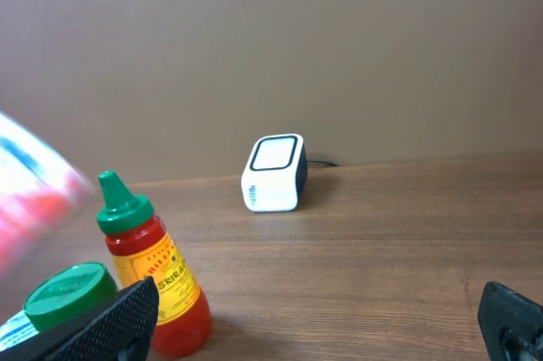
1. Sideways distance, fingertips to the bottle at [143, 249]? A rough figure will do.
left: 14 centimeters
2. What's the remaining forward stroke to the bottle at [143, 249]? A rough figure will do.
about 14 centimeters
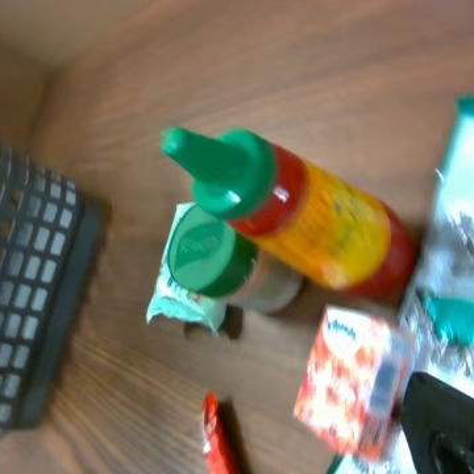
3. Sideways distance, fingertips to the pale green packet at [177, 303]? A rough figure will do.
left: 2 centimeters
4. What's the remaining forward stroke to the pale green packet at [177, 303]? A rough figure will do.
about 23 centimeters
